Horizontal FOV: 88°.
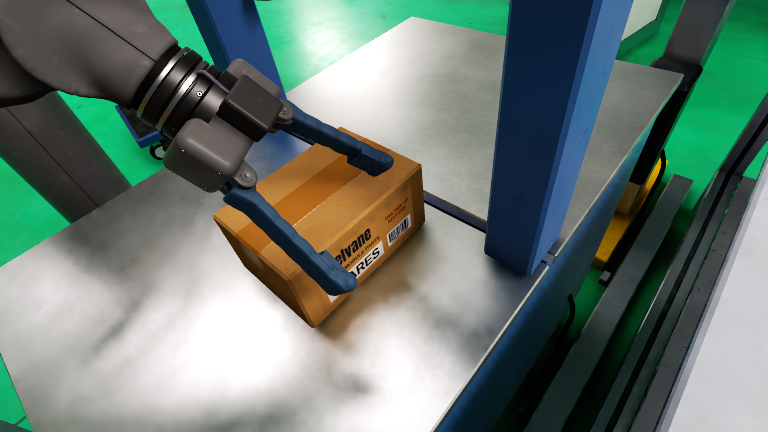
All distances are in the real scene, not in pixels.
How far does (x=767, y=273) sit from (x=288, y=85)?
2.44 m

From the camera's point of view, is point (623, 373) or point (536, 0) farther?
point (623, 373)

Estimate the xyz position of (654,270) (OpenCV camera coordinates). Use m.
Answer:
(0.885, 0.178, 1.303)

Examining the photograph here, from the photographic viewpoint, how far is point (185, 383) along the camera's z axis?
416 millimetres

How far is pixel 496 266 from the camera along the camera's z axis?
0.47m

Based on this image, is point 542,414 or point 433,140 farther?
point 542,414

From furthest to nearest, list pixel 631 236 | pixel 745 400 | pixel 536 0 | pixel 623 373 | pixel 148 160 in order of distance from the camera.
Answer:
1. pixel 148 160
2. pixel 631 236
3. pixel 623 373
4. pixel 745 400
5. pixel 536 0

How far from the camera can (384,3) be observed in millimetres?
3182

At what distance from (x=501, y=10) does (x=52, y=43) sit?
3.09m

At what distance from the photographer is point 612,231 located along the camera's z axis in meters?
1.35

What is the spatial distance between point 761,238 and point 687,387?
0.20 meters

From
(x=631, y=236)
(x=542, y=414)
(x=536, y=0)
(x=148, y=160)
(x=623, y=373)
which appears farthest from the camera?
(x=148, y=160)

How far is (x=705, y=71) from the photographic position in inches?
79.65

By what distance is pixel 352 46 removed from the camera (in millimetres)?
2718

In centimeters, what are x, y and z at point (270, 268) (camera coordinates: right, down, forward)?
(-11.0, 5.1, 38.7)

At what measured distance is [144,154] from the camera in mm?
2127

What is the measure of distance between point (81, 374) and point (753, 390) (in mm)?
637

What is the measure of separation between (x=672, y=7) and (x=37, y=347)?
339.8cm

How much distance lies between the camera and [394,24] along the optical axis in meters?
2.88

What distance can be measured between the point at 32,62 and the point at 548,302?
0.72 m

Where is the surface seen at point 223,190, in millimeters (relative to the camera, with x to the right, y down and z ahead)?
(-123, -20, 306)

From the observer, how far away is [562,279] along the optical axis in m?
0.71
